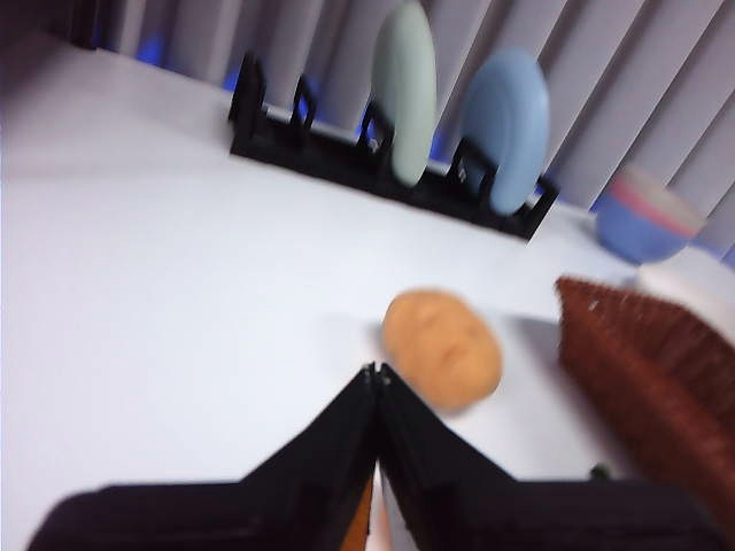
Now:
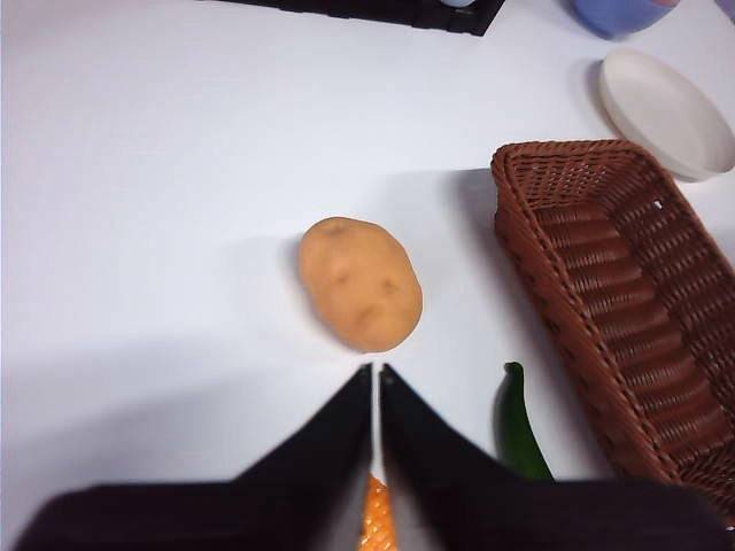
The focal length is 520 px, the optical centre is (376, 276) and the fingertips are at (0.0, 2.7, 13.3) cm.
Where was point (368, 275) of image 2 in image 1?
[453, 320]
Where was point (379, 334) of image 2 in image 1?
[463, 372]
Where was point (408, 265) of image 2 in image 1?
[488, 329]
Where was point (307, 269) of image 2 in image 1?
[394, 324]
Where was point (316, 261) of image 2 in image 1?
[404, 313]
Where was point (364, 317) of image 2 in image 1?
[450, 354]
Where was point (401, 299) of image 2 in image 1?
[484, 345]
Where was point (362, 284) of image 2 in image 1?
[447, 325]
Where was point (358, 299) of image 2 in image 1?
[444, 338]
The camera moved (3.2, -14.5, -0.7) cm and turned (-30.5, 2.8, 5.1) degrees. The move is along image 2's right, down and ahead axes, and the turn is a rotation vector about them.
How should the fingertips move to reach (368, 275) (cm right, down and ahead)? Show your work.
Match in image 1: (453, 320)
Lens distortion: small
Corrected for the turn = (453, 320) rotated by (30.5, -2.8, -5.1) degrees = (424, 20)
Shift in y = 20 - 275 = -255 px
Pixels from centre = 20 - 276 = -256 px
Depth = (focal length * move down - pixels from centre * move ahead) / shift = (520 * (-14.5) - (-256) * (-0.7)) / (-255) = (-7540 - 179.2) / (-255) = -7719.2 / (-255) = 30.3 cm
Right of the camera = (x - centre x) * depth / focal length = (368 - 376) * 30.3 / 520 = -0.5 cm
Down from the camera = (y - centre y) * depth / focal length = (275 - 276) * 30.3 / 520 = -0.1 cm
From the fingertips = (right, down, depth) - fingertips = (-0.5, -0.1, 30.3) - (0.0, 2.7, 13.3) = (-0.5, -2.8, 17.0) cm
Between the fingers? no
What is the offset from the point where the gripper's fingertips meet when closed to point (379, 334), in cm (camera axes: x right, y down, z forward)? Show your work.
Match in image 1: (463, 372)
Lens distortion: small
Corrected for the turn = (463, 372) rotated by (30.5, -2.8, -5.1) degrees = (436, 79)
Shift in y = 79 - 334 = -255 px
Pixels from centre = 79 - 276 = -197 px
Depth = (focal length * move down - pixels from centre * move ahead) / shift = (520 * (-14.5) - (-197) * (-0.7)) / (-255) = (-7540 - 137.9) / (-255) = -7677.9 / (-255) = 30.1 cm
Right of the camera = (x - centre x) * depth / focal length = (379 - 376) * 30.1 / 520 = 0.2 cm
Down from the camera = (y - centre y) * depth / focal length = (334 - 276) * 30.1 / 520 = 3.4 cm
From the fingertips = (right, down, depth) - fingertips = (0.2, 3.4, 30.1) - (0.0, 2.7, 13.3) = (0.2, 0.7, 16.8) cm
Between the fingers? no
